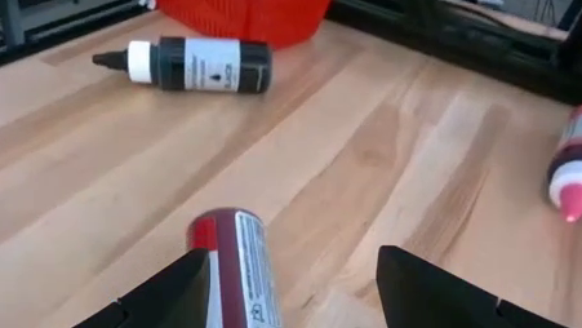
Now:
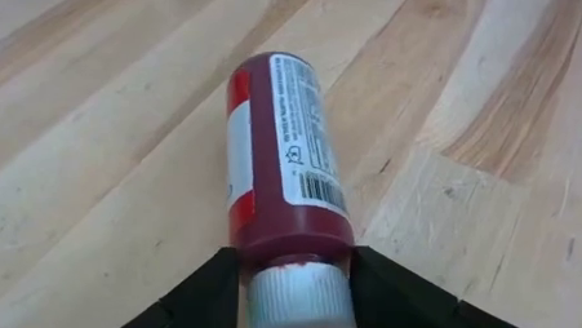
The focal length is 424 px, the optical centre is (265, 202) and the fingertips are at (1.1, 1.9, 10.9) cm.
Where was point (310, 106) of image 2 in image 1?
[265, 264]
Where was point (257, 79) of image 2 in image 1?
[224, 232]
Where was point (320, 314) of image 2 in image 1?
out of view
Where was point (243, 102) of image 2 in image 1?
[211, 251]
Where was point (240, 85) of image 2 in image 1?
[208, 233]
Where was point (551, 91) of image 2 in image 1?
[450, 247]
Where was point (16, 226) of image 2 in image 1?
out of view
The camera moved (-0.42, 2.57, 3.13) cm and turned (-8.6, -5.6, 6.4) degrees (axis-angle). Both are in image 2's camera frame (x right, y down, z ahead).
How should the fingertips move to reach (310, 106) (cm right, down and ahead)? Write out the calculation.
Match in image 1: (265, 264)
Lens distortion: small
Corrected for the turn = (265, 264) rotated by (8.6, 5.6, -6.4) degrees = (310, 197)
Disparity in y = 197 − 106 = 91 px
Pixels from centre = 197 − 202 = -5 px
Depth = (focal length × move down − pixels from centre × move ahead) ÷ disparity = (424 × 2.57 − (-5) × 3.13) ÷ 91 = (1089.68 − (-15.65)) ÷ 91 = 1105.33 ÷ 91 = 12.1 cm
Right of the camera = (x − centre x) × depth ÷ focal length = (310 − 265) × 12.1 ÷ 424 = 1.3 cm
Down from the camera = (y − centre y) × depth ÷ focal length = (106 − 202) × 12.1 ÷ 424 = -2.7 cm
Offset = (right, down, depth) − fingertips = (1.3, -2.7, 12.1) − (1.1, 1.9, 10.9) = (0.2, -4.6, 1.2) cm
Between the fingers? no
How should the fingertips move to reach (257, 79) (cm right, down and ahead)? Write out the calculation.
Match in image 1: (224, 232)
Lens distortion: small
Corrected for the turn = (224, 232) rotated by (8.6, 5.6, -6.4) degrees = (266, 170)
Disparity in y = 170 − 79 = 91 px
Pixels from centre = 170 − 202 = -32 px
Depth = (focal length × move down − pixels from centre × move ahead) ÷ disparity = (424 × 2.57 − (-32) × 3.13) ÷ 91 = (1089.68 − (-100.16)) ÷ 91 = 1189.84 ÷ 91 = 13.1 cm
Right of the camera = (x − centre x) × depth ÷ focal length = (257 − 265) × 13.1 ÷ 424 = -0.2 cm
Down from the camera = (y − centre y) × depth ÷ focal length = (79 − 202) × 13.1 ÷ 424 = -3.8 cm
Offset = (right, down, depth) − fingertips = (-0.2, -3.8, 13.1) − (1.1, 1.9, 10.9) = (-1.3, -5.7, 2.2) cm
Between the fingers? no
